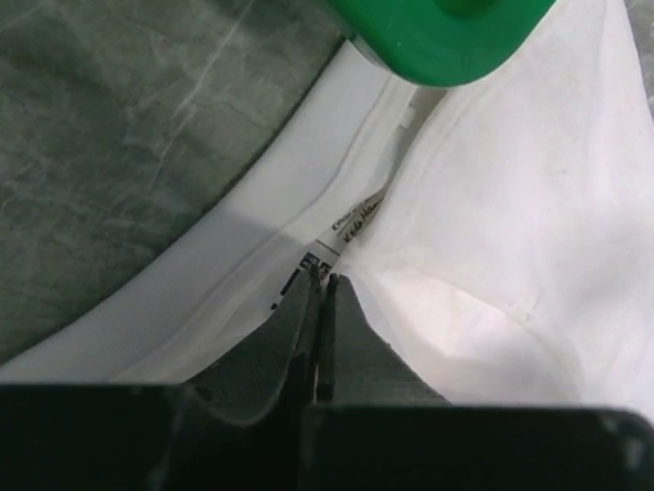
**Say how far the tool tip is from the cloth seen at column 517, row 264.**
98 millimeters.

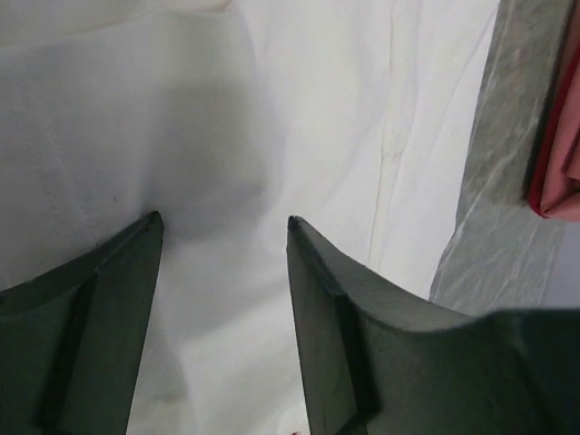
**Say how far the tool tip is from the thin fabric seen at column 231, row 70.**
54 millimeters.

